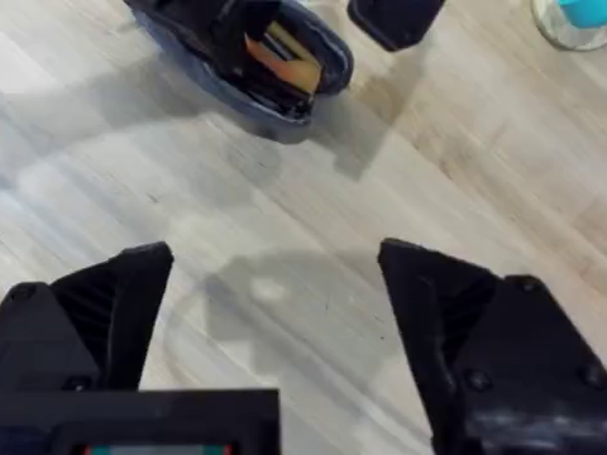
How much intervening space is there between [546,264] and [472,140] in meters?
0.149

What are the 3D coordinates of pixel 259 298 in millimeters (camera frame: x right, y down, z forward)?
(-44, 71, 460)

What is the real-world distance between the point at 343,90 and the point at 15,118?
32.7 centimetres

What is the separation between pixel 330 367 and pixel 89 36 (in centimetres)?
41.0

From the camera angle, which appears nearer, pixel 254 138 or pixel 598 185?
pixel 254 138

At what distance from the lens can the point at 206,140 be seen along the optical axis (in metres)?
0.457

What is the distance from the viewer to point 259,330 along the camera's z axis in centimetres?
46.0

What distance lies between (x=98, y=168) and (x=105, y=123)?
4.6cm

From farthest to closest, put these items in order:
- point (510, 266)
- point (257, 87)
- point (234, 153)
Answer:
point (510, 266) → point (234, 153) → point (257, 87)

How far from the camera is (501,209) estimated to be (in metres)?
0.489

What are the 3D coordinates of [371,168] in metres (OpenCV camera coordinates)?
(0.068, -0.060, 0.475)

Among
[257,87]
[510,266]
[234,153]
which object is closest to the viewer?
[257,87]

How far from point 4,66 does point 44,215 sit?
0.504ft

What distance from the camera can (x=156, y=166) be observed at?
0.451m

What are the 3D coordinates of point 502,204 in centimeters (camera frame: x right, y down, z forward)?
(20.4, -2.4, 48.9)

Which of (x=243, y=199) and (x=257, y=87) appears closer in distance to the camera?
(x=257, y=87)

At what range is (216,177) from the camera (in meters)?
0.457

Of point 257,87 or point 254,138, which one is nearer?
point 257,87

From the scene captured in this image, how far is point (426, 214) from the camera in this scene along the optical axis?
48.0cm

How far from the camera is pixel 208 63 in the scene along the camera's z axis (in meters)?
0.415

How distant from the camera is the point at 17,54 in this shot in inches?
17.18

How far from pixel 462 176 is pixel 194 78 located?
0.947 feet

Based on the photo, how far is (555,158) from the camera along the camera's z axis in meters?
0.497
